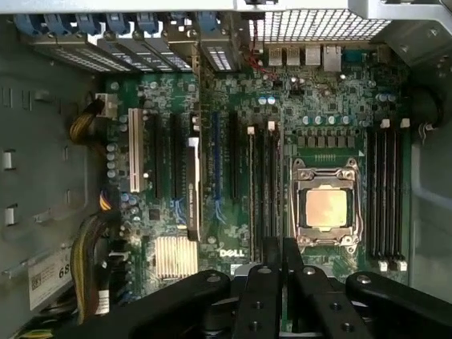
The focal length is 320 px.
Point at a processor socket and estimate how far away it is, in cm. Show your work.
Location: (326, 194)
Opposite edges: (293, 206), (360, 205)
Apparent size = √((360 - 293)² + (206 - 205)²) = 67 px
Real size ≈ 7.1 cm
Depth = focal length · real size / apparent size = 320 · 7.1 / 67 = 33.9 cm
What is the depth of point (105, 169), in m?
0.34
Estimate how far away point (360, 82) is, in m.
0.33
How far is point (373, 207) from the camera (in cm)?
33.4
